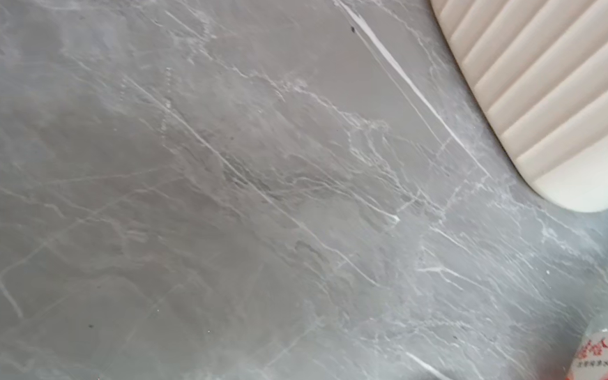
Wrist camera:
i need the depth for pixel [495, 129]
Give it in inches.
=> 10.7 in
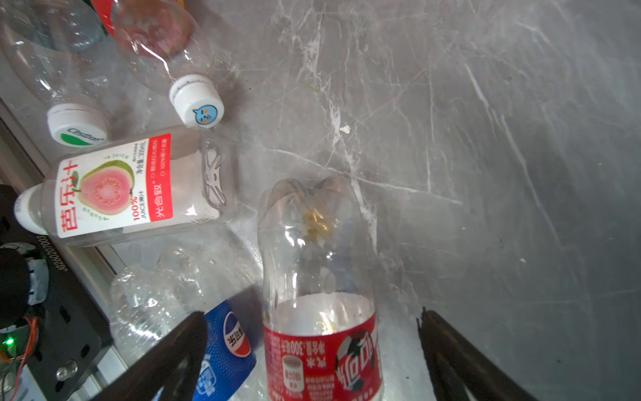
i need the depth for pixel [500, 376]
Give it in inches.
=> 2.4 in
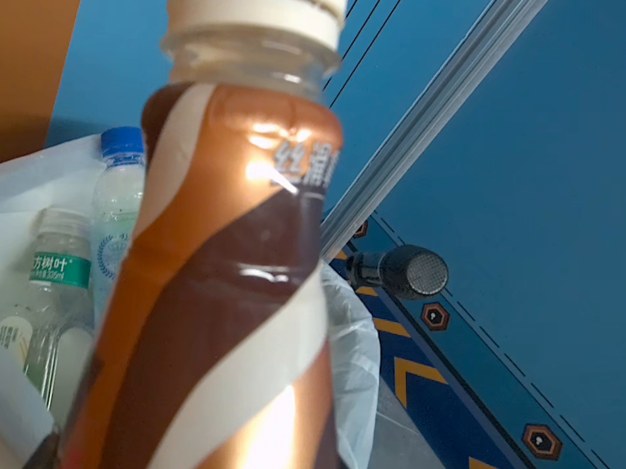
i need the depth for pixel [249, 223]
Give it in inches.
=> 2.7 in
